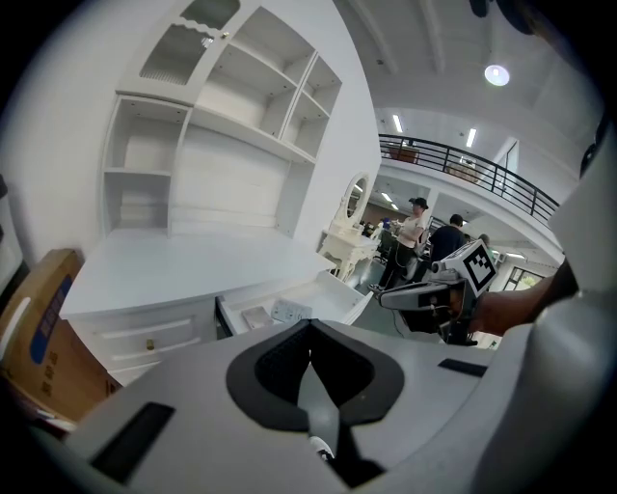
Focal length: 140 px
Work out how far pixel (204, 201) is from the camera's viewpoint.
693 mm
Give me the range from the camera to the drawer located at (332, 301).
683 mm
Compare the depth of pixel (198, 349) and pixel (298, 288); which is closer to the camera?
Pixel (198, 349)
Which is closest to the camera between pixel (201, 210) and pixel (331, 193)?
Pixel (201, 210)
